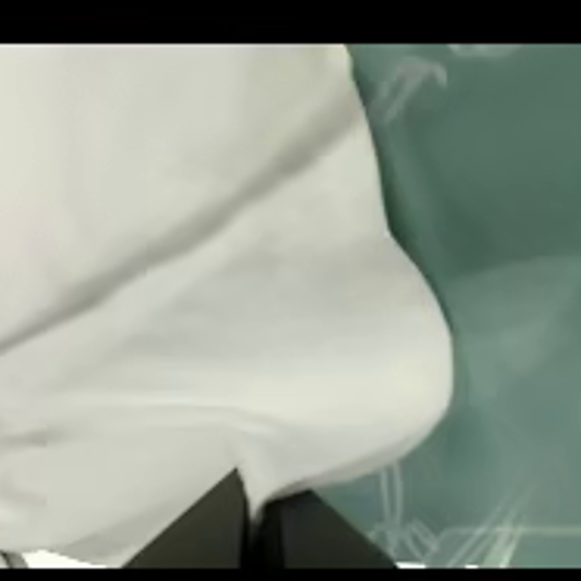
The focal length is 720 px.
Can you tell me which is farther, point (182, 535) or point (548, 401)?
point (548, 401)

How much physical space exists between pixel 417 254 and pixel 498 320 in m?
0.03

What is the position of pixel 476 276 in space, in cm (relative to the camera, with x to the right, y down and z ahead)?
(5.0, -0.4, 19.6)

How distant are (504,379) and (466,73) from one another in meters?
0.08

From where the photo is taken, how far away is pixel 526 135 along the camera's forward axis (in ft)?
0.58

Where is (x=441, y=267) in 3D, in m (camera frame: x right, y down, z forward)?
(0.042, -0.006, 0.201)

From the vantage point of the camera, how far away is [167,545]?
13.6cm

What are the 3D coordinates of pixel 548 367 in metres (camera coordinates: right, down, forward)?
(0.068, 0.020, 0.192)

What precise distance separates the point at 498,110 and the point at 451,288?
0.05 meters

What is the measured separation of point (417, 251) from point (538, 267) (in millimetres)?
34

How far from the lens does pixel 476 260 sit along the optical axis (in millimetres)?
194

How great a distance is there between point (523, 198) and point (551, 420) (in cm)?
6.1

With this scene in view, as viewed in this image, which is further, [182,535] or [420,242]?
[420,242]

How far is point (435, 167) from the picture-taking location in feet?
0.63

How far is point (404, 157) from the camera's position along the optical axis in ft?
0.65

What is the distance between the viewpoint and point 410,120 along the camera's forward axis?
0.19 meters

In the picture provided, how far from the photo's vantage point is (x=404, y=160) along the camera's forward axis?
198 mm

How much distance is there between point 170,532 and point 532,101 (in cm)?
12.6

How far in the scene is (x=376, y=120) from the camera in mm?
199

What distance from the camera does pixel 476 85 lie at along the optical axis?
179 millimetres
